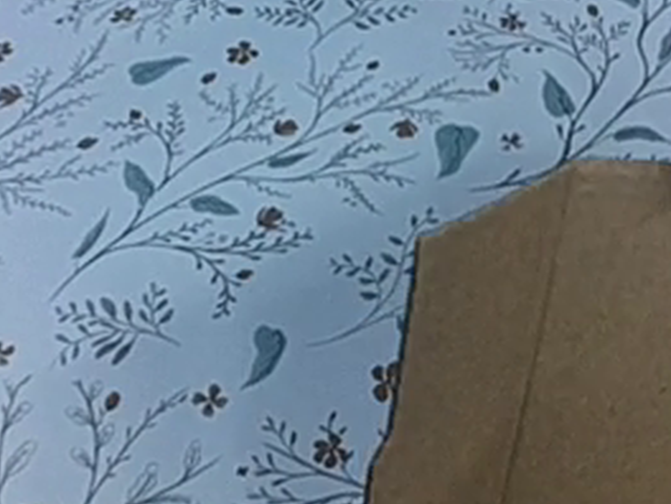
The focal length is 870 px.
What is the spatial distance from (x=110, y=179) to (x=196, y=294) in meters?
0.079

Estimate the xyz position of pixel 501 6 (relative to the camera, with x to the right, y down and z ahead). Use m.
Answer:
(0.089, -0.132, 0.449)

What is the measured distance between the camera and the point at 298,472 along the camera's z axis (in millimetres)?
304

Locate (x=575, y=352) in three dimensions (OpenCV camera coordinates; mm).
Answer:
(52, 22, 182)

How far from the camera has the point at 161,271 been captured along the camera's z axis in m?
0.360

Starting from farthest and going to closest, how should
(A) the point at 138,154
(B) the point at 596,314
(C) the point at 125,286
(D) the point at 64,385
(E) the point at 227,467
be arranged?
1. (A) the point at 138,154
2. (C) the point at 125,286
3. (D) the point at 64,385
4. (E) the point at 227,467
5. (B) the point at 596,314

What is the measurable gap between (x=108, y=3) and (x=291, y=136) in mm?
158

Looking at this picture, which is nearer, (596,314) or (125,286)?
(596,314)

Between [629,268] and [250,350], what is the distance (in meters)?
0.187

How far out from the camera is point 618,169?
16.8 centimetres

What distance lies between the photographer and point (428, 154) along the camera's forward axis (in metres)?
0.389

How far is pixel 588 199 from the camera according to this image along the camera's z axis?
0.554 ft

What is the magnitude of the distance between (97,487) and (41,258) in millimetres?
112

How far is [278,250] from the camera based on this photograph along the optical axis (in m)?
0.363

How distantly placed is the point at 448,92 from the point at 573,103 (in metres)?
0.061

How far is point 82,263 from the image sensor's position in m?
0.366

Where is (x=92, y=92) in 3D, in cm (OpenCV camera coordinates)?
(-12.5, -7.9, 42.8)

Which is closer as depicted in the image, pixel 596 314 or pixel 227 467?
pixel 596 314

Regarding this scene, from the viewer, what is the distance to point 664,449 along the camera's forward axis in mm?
203

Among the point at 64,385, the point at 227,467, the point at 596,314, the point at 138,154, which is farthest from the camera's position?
the point at 138,154

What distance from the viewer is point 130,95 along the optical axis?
0.425 metres
